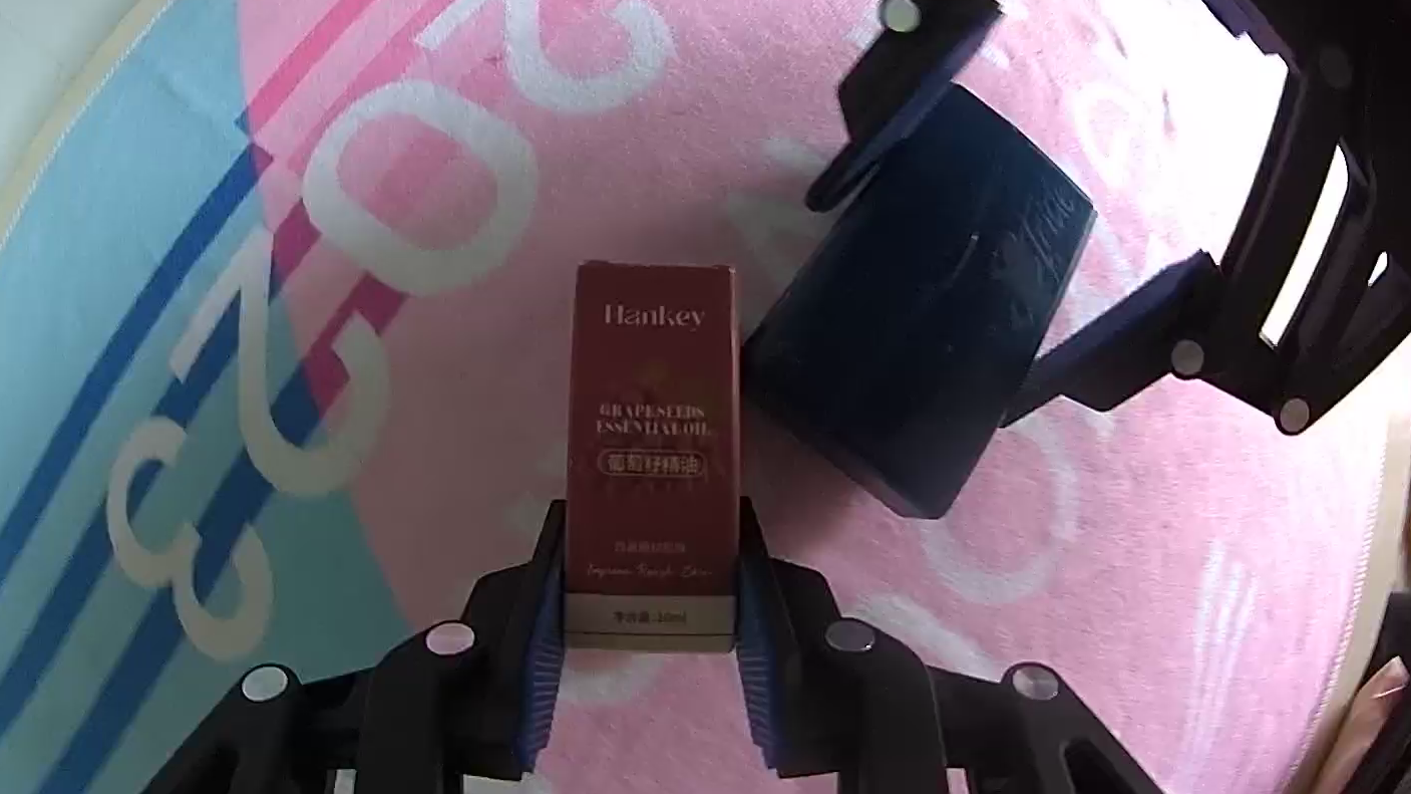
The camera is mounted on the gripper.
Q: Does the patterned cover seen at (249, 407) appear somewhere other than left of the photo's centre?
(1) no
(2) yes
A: (1) no
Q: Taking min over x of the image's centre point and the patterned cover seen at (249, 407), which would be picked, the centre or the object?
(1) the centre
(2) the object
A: (2) the object
